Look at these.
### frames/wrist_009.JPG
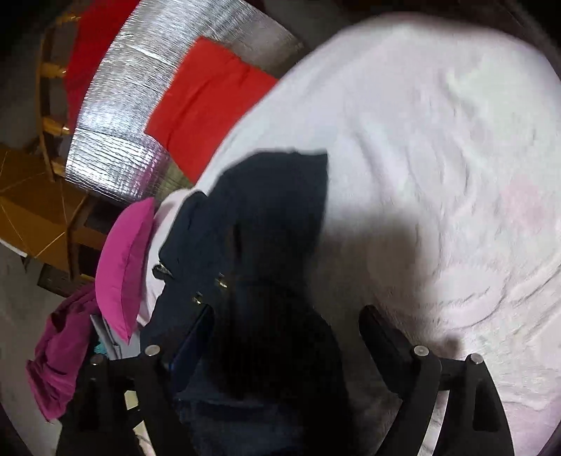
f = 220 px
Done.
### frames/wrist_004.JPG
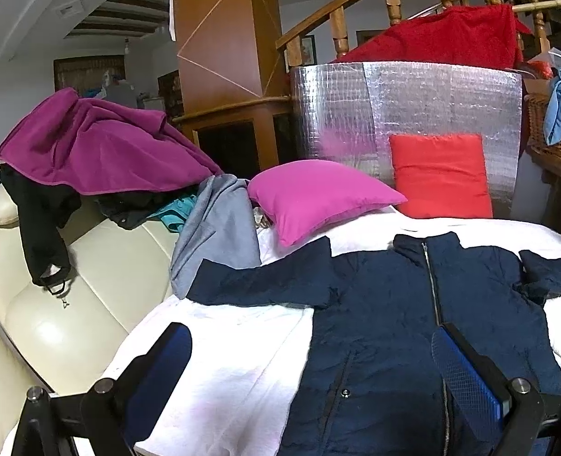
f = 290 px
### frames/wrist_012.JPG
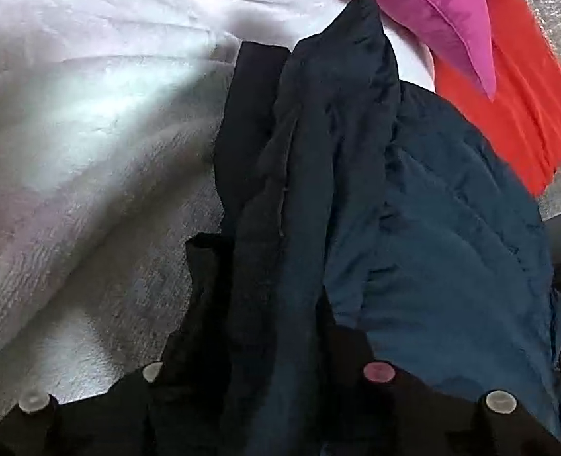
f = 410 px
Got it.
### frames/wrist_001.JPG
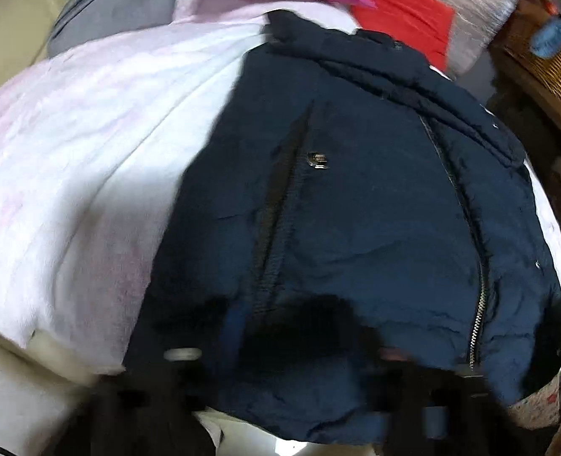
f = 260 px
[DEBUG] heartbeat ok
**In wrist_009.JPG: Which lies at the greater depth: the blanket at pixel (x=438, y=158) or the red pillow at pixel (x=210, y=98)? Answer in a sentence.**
Of the pair the blanket at pixel (x=438, y=158) and the red pillow at pixel (x=210, y=98), the one farther out is the red pillow.

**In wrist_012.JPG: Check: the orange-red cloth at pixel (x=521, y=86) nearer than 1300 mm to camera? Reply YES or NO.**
YES

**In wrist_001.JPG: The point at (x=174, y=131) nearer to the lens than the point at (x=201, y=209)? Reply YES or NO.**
NO

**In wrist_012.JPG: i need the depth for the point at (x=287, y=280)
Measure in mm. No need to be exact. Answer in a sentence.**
The z-distance from the camera to the point at (x=287, y=280) is 95 mm.

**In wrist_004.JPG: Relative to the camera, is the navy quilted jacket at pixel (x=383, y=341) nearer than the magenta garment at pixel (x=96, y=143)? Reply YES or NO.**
YES

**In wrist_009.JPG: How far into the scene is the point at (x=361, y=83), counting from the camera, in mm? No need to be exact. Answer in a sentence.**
The depth of the point at (x=361, y=83) is 167 mm.

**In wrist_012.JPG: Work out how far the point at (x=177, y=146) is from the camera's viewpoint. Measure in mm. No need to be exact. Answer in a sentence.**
The point at (x=177, y=146) lies at roughly 175 mm from the camera.

